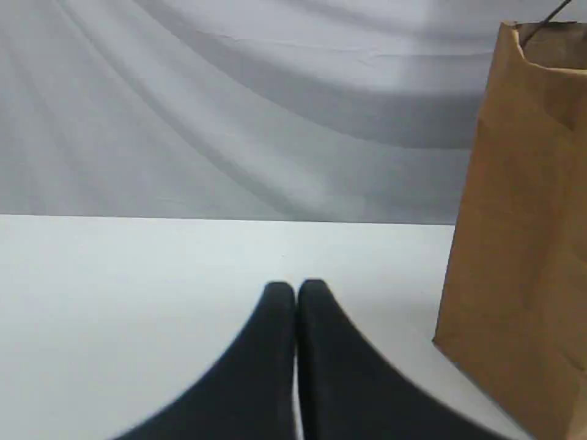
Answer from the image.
Along the approach direction, how far is the bag @ (568, 245) past the fingertips? In millimetres, please. Format: JSON -> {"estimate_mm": 188}
How far does the bag @ (568, 245) sit to either side of the jaws? In millimetres, please. Format: JSON Use signs: + is right. -> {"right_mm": 165}
